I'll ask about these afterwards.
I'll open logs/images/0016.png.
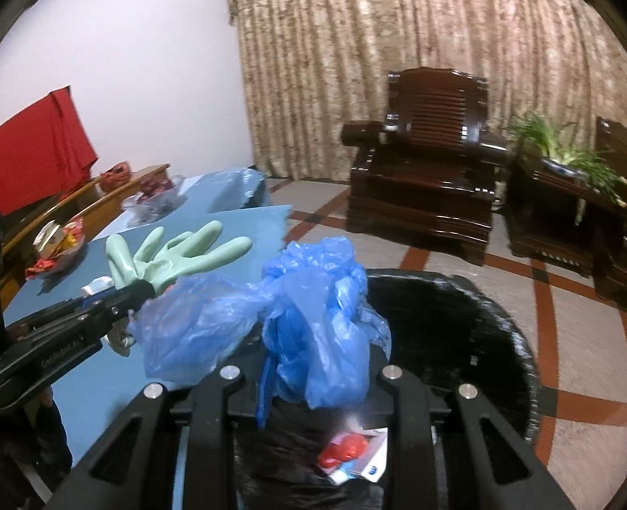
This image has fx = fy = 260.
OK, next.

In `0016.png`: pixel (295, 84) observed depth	76.5 inches
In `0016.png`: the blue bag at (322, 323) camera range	3.3 inches
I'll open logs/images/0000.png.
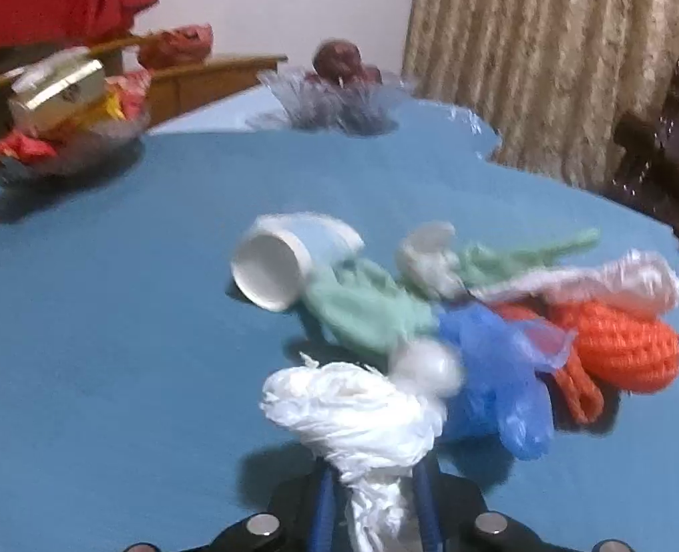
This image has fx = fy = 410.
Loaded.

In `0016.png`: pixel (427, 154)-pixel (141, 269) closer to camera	Pixel (141, 269)
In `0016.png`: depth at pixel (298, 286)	3.9 inches
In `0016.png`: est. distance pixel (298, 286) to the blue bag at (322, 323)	0.8 inches
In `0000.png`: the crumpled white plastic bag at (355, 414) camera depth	4.0 inches
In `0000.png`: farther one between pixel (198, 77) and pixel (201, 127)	Pixel (198, 77)
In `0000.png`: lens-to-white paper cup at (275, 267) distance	10.0 inches
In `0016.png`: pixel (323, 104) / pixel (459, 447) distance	92.2 inches
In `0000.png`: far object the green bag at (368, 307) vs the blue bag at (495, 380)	The green bag
